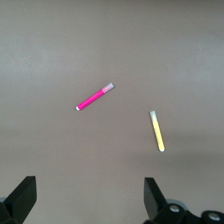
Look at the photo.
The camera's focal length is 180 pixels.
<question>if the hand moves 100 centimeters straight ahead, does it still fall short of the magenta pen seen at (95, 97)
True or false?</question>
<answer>false</answer>
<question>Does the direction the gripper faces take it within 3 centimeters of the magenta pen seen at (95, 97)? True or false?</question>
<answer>false</answer>
